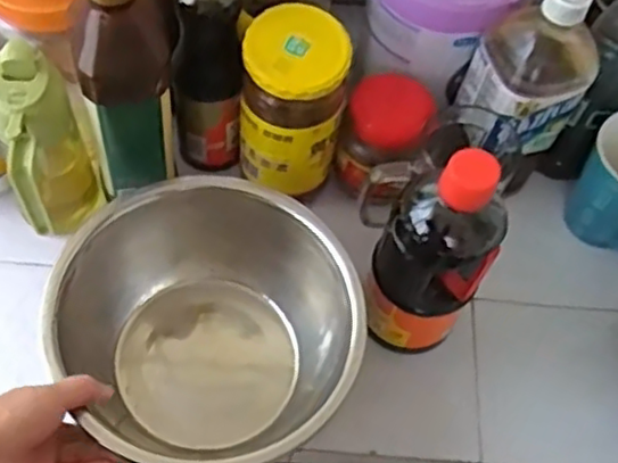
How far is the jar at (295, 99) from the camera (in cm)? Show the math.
Edge pixels: (304, 3), (277, 191)
True span ≈ 16.1 cm
Span in pixels = √((304 - 277)² + (191 - 3)²) = 190 px
Focal length ≈ 750 px
Distance from the camera = focal length × true span / span in pixels = 750 × 16.1 / 190 = 63.6 cm
